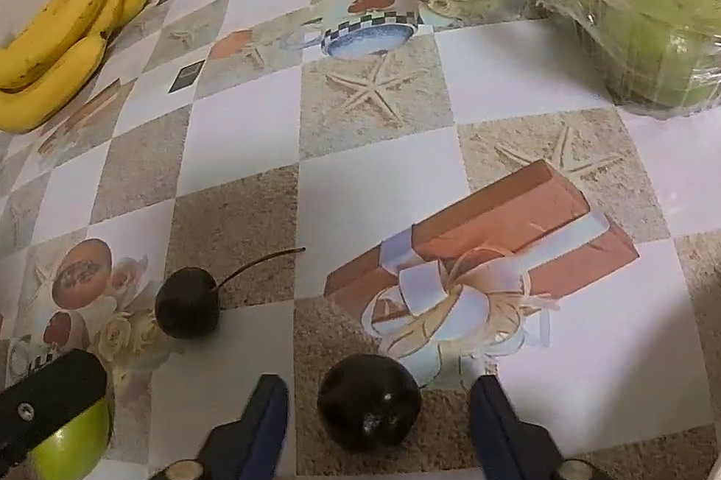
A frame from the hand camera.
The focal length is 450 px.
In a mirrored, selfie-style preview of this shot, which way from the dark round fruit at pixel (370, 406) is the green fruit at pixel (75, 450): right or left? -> Right
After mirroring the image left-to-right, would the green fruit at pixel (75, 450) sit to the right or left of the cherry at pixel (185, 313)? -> Right
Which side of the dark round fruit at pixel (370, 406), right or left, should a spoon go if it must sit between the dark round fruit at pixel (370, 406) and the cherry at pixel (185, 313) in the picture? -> Left
